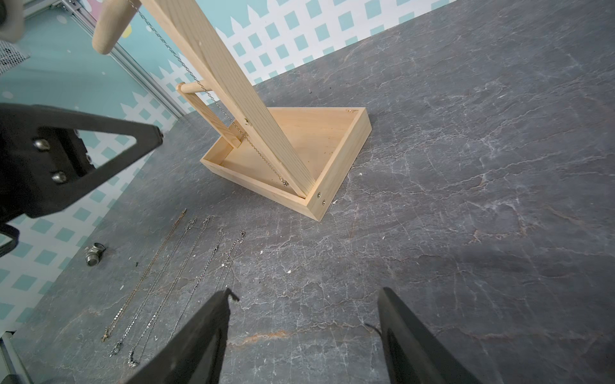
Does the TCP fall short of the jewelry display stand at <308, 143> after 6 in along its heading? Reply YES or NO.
YES

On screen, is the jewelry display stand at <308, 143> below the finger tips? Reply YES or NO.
NO

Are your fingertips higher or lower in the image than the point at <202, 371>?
higher

